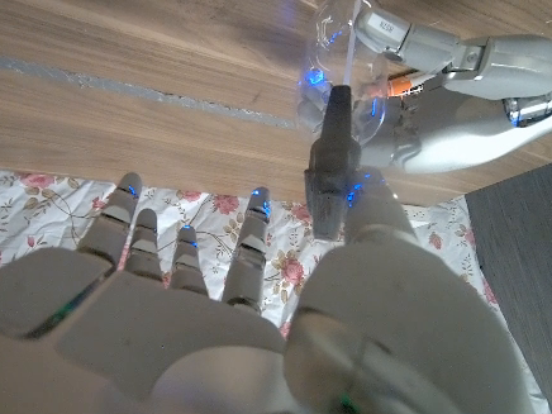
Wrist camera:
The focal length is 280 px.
Operator: So is the point at (x=288, y=101) further from the camera than 80 cm, would you say?
Robot: No.
Operator: How far does the bottle located at (x=339, y=44) lie from the point of view of this shot? Round it.
Robot: 24 cm.
Operator: Is it the point at (x=133, y=163) or the point at (x=450, y=248) that's farther from the camera?
Robot: The point at (x=450, y=248).
Operator: please estimate depth for the point at (x=522, y=275)
Round it.
Robot: 170 cm.
Operator: Would you say the point at (x=539, y=289) lies more than 82 cm from where the camera is?
Robot: Yes.
Operator: Between the bottle located at (x=339, y=44) and the point at (x=539, y=289), what's the distance? Round it.
Robot: 195 cm.
Operator: Is the point at (x=422, y=42) nearer than 13 cm to the camera or not?
Robot: No.
